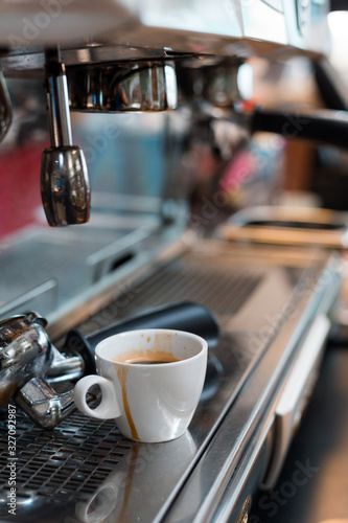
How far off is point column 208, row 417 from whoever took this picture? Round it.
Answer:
Somewhere near 24 in.
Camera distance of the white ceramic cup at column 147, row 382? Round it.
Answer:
Looks like 22 in.
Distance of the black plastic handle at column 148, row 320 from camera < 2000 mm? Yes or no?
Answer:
Yes.
